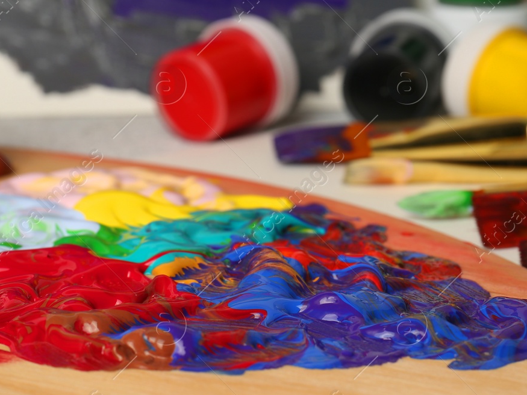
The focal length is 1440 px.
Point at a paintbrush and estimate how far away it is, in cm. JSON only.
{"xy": [408, 137], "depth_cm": 38.8}
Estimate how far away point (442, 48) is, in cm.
41.8
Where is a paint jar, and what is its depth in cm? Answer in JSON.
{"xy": [227, 79], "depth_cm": 40.8}
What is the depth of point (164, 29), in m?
0.44
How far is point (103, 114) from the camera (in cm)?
44.6
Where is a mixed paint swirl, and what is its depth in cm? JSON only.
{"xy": [190, 285], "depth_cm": 31.7}
